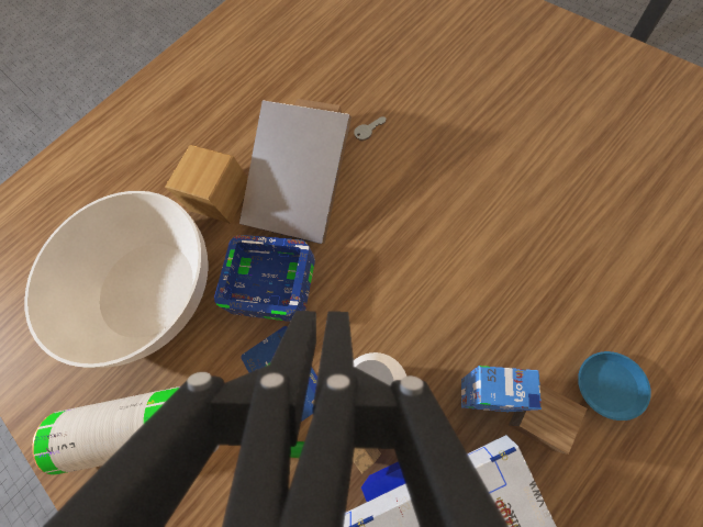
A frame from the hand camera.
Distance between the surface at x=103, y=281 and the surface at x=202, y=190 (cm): 16
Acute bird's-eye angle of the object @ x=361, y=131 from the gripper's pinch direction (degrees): 35
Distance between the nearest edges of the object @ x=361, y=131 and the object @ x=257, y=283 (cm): 15
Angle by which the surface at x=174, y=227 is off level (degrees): 47
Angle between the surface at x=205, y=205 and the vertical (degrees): 0
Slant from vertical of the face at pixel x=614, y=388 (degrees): 90
